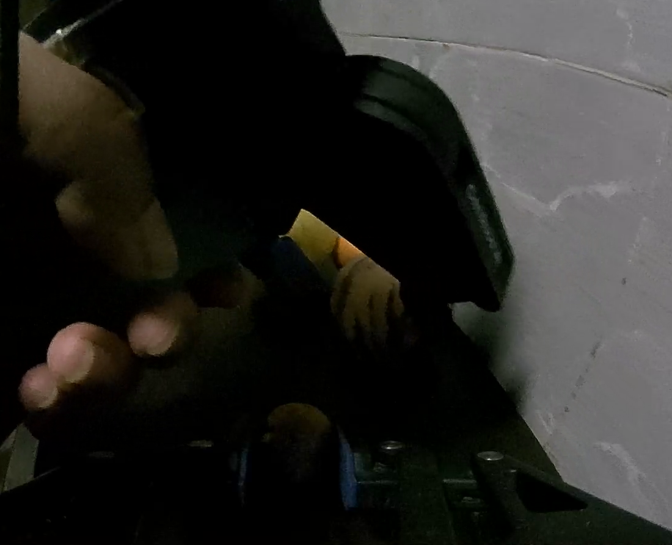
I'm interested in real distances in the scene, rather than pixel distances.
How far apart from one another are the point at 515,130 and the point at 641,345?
0.099 m

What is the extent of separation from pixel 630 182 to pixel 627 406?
0.072 m

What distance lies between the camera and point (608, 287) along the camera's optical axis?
0.133 meters

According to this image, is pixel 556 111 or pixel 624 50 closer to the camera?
pixel 624 50

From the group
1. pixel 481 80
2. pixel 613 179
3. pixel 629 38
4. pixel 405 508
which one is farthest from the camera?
pixel 481 80

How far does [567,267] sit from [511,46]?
9.3cm

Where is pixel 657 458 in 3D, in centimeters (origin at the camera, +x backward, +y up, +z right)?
(-10.9, -5.5, 10.4)

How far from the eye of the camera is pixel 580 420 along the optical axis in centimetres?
14.8

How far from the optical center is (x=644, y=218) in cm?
11.4

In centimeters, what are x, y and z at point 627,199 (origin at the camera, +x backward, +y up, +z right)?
(-12.0, 2.5, 9.1)

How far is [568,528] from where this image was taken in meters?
0.059

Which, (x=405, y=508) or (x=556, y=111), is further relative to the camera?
(x=556, y=111)

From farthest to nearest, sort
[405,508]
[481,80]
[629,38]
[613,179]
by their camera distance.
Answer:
[481,80], [613,179], [629,38], [405,508]

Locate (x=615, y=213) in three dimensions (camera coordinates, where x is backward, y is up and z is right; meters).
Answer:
(-0.127, 0.021, 0.090)

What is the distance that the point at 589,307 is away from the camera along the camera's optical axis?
0.470 ft

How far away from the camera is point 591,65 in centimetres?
12.4

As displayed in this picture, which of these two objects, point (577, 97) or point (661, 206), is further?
point (577, 97)

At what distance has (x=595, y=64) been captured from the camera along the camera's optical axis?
12.1cm

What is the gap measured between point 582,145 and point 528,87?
38mm

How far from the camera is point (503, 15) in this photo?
0.531ft

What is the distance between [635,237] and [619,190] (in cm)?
1.6

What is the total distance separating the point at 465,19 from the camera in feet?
0.622

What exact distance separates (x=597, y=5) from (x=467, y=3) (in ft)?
0.283
